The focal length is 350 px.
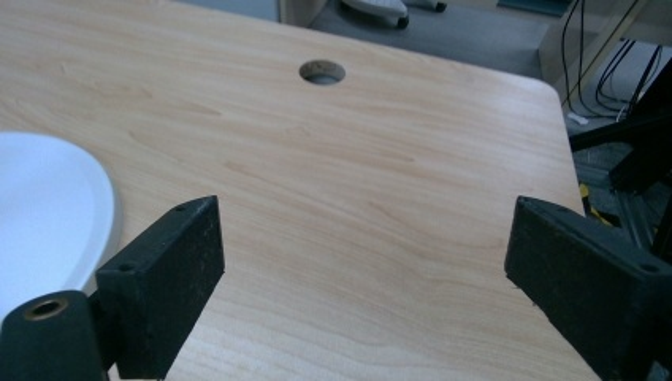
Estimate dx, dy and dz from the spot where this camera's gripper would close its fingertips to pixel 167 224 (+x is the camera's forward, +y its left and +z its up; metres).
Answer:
(-0.034, 0.047, 0.001)

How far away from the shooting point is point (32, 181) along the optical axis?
0.238m

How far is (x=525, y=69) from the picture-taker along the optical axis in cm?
156.3

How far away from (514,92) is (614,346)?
359mm

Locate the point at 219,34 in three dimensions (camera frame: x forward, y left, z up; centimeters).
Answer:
(40.2, 13.5, 18.4)

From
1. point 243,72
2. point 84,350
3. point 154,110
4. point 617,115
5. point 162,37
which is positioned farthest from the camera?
point 617,115

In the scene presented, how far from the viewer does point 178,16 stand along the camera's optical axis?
0.423m

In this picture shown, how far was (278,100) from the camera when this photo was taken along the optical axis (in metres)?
0.328

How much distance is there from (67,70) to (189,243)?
1.209ft

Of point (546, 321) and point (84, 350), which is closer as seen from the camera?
point (84, 350)

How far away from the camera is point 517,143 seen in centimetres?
31.3

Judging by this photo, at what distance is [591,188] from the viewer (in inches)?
34.59

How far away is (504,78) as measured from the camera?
38.5 centimetres

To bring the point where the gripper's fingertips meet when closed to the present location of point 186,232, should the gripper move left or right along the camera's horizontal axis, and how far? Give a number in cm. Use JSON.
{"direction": "left", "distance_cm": 4.2}

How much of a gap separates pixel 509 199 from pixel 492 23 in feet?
6.392

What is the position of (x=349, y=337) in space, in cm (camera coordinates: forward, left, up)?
(19.5, -0.9, -8.3)

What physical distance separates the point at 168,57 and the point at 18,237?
22.7 cm

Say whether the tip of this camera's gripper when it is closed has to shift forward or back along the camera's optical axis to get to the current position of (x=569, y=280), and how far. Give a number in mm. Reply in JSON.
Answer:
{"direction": "back", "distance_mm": 37}

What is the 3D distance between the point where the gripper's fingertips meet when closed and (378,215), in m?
0.141

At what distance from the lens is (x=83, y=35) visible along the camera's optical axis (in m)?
0.378

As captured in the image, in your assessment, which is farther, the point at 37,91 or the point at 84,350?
the point at 37,91

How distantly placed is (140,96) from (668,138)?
1047 mm

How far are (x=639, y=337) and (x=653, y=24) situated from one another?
144.0 centimetres

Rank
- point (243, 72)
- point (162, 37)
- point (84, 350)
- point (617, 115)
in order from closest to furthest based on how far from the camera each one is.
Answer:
point (84, 350)
point (243, 72)
point (162, 37)
point (617, 115)

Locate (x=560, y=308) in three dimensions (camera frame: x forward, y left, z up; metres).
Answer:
(0.078, -0.052, -0.027)

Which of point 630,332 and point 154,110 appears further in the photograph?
point 154,110

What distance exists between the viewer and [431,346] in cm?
19.4
